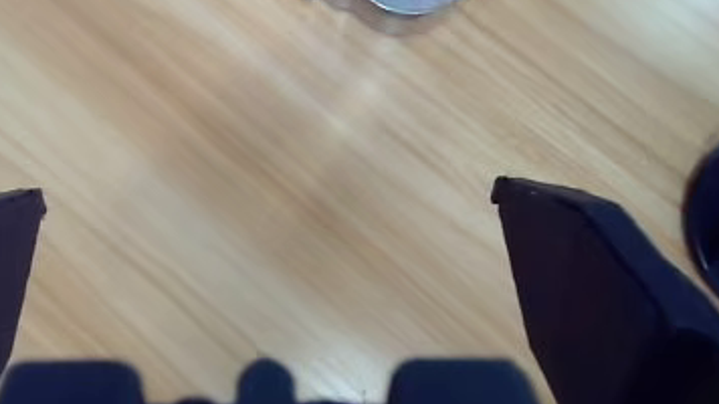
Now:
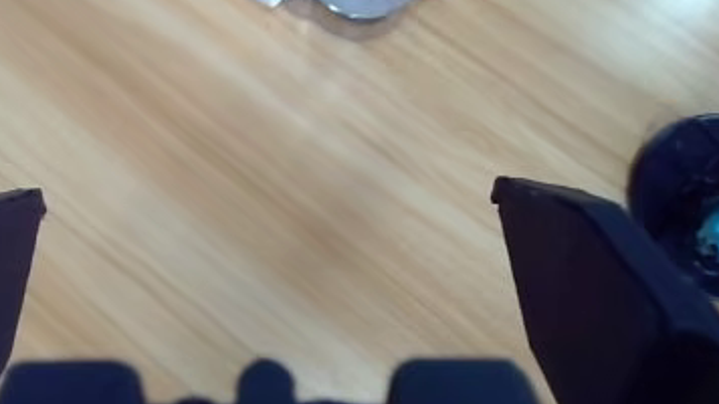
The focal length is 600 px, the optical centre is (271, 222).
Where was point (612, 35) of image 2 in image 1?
[673, 36]
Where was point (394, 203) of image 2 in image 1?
[431, 212]
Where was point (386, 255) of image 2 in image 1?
[421, 268]
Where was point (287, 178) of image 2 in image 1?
[319, 184]
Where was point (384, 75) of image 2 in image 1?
[425, 75]
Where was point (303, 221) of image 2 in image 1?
[335, 229]
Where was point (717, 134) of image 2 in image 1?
out of view
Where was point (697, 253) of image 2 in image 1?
out of view
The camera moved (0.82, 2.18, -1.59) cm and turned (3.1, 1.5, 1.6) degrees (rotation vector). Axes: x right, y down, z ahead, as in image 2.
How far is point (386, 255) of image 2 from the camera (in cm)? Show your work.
In image 1: (421, 268)
Lens distortion: small
Corrected for the turn = (421, 268) rotated by (-3.1, -1.5, -1.6) degrees = (407, 296)
Disparity in y = 296 - 255 = 41 px
Pixels from centre = 296 - 222 = 74 px
Depth = (focal length · move down - pixels from centre · move ahead) / disparity = (600 · 2.18 - 74 · (-1.59)) / 41 = (1308 - (-117.66)) / 41 = 1425.66 / 41 = 34.8 cm
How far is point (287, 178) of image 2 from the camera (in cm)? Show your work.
In image 1: (319, 184)
Lens distortion: small
Corrected for the turn = (319, 184) rotated by (-3.1, -1.5, -1.6) degrees = (303, 215)
Disparity in y = 215 - 178 = 37 px
Pixels from centre = 215 - 222 = -7 px
Depth = (focal length · move down - pixels from centre · move ahead) / disparity = (600 · 2.18 - (-7) · (-1.59)) / 37 = (1308 - 11.13) / 37 = 1296.87 / 37 = 35.1 cm
